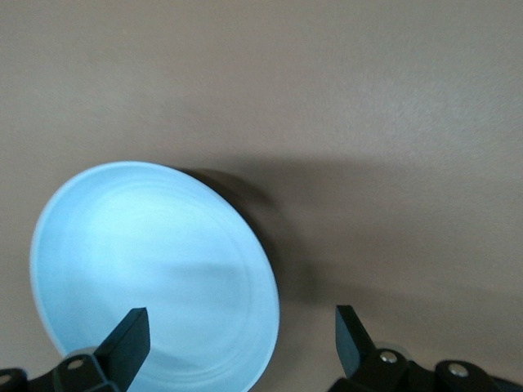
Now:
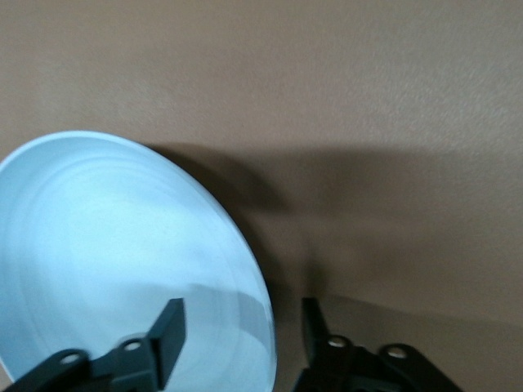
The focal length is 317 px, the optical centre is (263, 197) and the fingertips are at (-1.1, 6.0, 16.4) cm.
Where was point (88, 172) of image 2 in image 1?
[133, 190]
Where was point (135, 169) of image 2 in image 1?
[171, 188]
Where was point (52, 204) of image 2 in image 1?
[100, 213]
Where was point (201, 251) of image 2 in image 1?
[219, 244]
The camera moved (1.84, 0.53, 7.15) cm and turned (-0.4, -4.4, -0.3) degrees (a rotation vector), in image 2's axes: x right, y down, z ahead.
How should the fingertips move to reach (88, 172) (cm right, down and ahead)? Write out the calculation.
Same point in image 1: (133, 190)
Lens distortion: small
Corrected for the turn = (133, 190) rotated by (0.4, 4.4, 0.3) degrees = (161, 187)
Shift in x = 161 − 88 = 73 px
Pixels from centre = 161 − 263 = -102 px
Depth = (focal length × move right − pixels from centre × move ahead) ÷ shift = (317 × 1.84 − (-102) × 7.15) ÷ 73 = (583.28 − (-729.3)) ÷ 73 = 1312.58 ÷ 73 = 18.0 cm
Right of the camera = (x − centre x) × depth ÷ focal length = (88 − 263) × 18.0 ÷ 317 = -9.9 cm
Down from the camera = (y − centre y) × depth ÷ focal length = (172 − 197) × 18.0 ÷ 317 = -1.4 cm
Offset = (right, down, depth) − fingertips = (-9.9, -1.4, 18.0) − (-1.1, 6.0, 16.4) = (-8.8, -7.4, 1.6) cm
Between the fingers? no
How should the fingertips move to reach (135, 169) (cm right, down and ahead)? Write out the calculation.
Same point in image 1: (171, 188)
Lens distortion: small
Corrected for the turn = (171, 188) rotated by (0.4, 4.4, 0.3) degrees = (197, 186)
Shift in x = 197 − 135 = 62 px
Pixels from centre = 197 − 263 = -66 px
Depth = (focal length × move right − pixels from centre × move ahead) ÷ shift = (317 × 1.84 − (-66) × 7.15) ÷ 62 = (583.28 − (-471.9)) ÷ 62 = 1055.18 ÷ 62 = 17.0 cm
Right of the camera = (x − centre x) × depth ÷ focal length = (135 − 263) × 17.0 ÷ 317 = -6.9 cm
Down from the camera = (y − centre y) × depth ÷ focal length = (169 − 197) × 17.0 ÷ 317 = -1.5 cm
Offset = (right, down, depth) − fingertips = (-6.9, -1.5, 17.0) − (-1.1, 6.0, 16.4) = (-5.8, -7.5, 0.6) cm
Between the fingers? no
